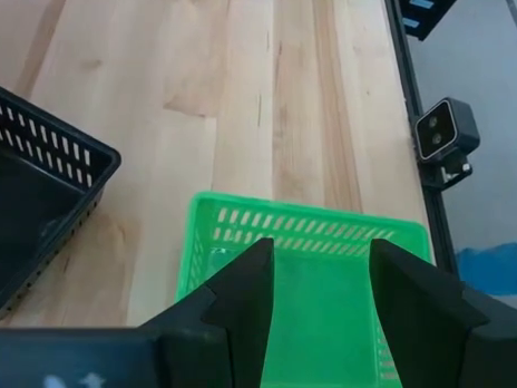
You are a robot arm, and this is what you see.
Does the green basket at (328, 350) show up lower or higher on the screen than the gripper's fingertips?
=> lower
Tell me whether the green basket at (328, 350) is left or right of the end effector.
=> right
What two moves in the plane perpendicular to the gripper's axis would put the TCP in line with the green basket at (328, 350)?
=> right by 0.6 inches, down by 5.2 inches
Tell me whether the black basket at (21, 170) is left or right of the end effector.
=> left
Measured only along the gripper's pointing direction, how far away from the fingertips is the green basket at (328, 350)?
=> 3.8 inches
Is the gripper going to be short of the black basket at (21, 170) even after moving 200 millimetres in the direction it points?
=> no
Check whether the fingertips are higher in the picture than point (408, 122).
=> no
